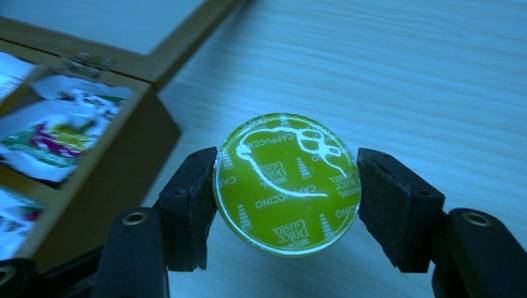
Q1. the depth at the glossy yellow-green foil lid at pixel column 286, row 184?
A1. ~8 cm

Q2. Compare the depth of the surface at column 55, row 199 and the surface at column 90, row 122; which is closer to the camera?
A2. The surface at column 55, row 199

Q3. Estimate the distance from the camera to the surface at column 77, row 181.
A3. ~11 cm

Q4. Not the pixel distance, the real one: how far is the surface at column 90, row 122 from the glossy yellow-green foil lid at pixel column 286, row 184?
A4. ~11 cm

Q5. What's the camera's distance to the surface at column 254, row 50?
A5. ~21 cm

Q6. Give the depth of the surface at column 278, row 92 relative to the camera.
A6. ~19 cm

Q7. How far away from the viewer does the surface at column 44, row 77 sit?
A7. ~15 cm

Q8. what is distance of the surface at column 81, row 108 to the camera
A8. ~14 cm

